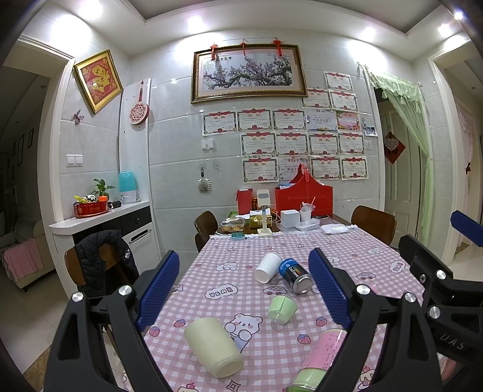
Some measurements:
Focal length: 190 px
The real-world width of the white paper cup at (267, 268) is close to 2 in.
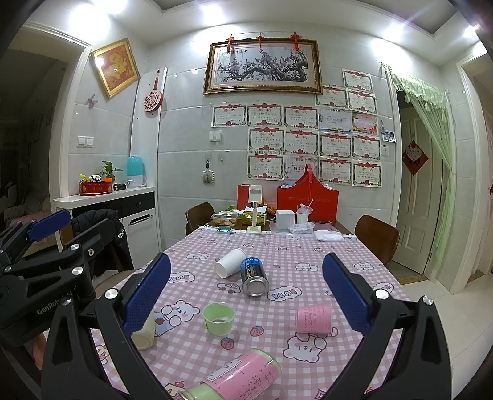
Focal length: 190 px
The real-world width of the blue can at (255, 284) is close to 2 in.
